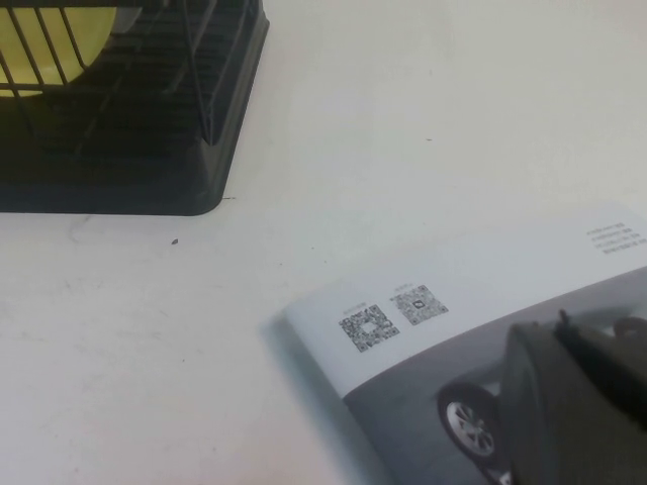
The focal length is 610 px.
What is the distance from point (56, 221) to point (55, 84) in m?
0.106

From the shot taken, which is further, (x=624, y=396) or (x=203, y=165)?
(x=203, y=165)

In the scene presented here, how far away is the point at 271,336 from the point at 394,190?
5.32 inches

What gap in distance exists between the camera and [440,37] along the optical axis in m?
0.543

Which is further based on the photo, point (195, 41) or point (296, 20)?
point (296, 20)

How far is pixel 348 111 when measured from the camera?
448 mm

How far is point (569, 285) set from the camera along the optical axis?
0.302m

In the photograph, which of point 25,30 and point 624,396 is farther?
point 25,30

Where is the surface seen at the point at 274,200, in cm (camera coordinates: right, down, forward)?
(-2.5, -3.0, 36.7)

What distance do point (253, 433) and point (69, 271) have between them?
0.144 m

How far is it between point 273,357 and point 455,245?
0.118 meters

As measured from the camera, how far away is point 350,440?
0.244m

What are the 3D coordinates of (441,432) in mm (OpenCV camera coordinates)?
(48, 71, 237)

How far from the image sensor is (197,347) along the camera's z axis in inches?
11.13

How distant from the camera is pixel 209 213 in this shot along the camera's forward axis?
35.9 cm

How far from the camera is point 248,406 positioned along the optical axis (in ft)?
0.844

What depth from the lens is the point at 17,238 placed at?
0.345m
